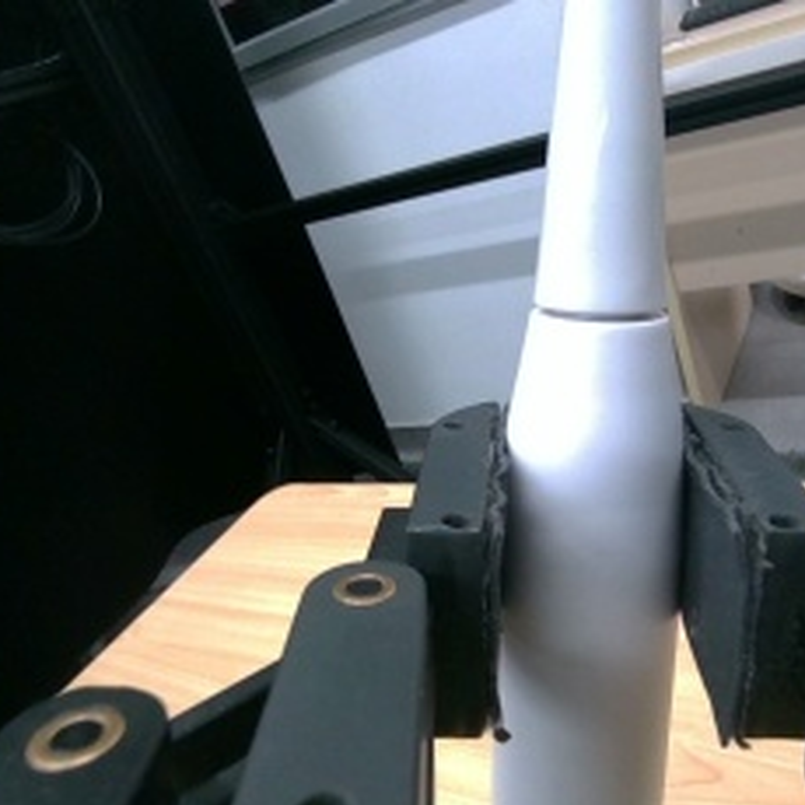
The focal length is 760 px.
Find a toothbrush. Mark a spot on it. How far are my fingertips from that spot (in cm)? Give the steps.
Where the fingertips would meet: pixel (579, 478), depth ≈ 11.2 cm
Toothbrush: pixel (593, 435), depth ≈ 9.0 cm
Forward = object depth - fingertip depth = 9.0 - 11.2 = -2.2 cm
Right of the fingertips ≈ 0.0 cm
Down from the fingertips ≈ -0.7 cm
Straight-line distance = √(forward² + right² + down²) = √((-2.2)² + 0.0² + (-0.7)²) = 2.3 cm
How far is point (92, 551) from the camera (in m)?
1.283
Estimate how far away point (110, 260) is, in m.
1.344
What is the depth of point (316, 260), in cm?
149.9
